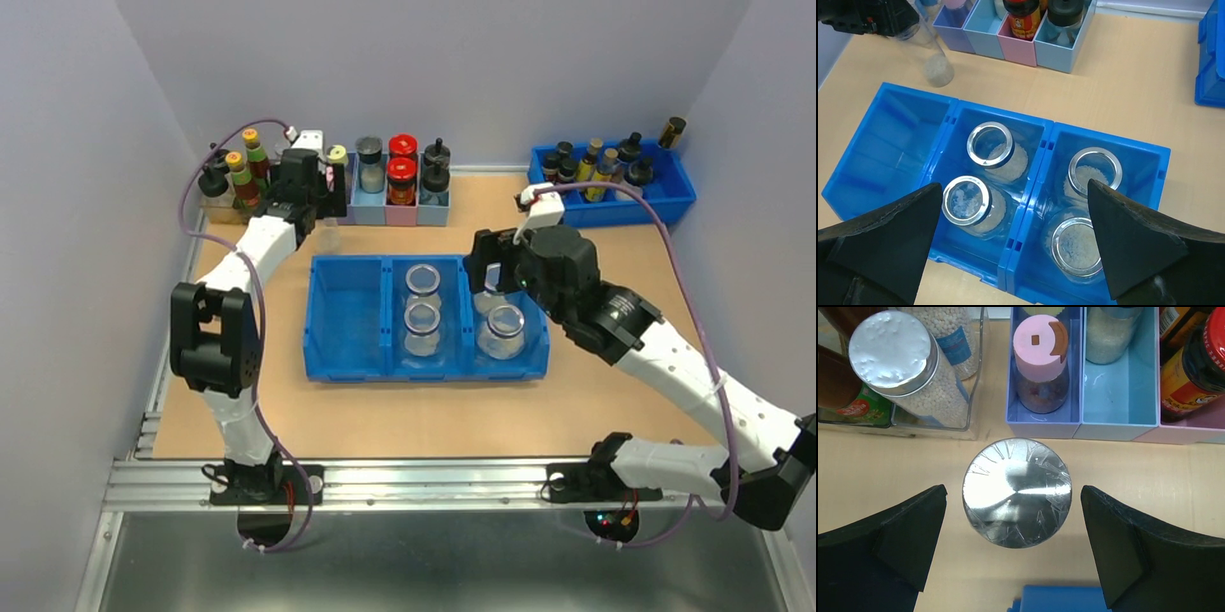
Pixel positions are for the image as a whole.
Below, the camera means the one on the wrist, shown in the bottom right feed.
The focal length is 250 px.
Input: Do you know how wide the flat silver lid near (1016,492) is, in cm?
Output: About 6.6 cm.
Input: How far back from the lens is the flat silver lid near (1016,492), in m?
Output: About 0.150 m.
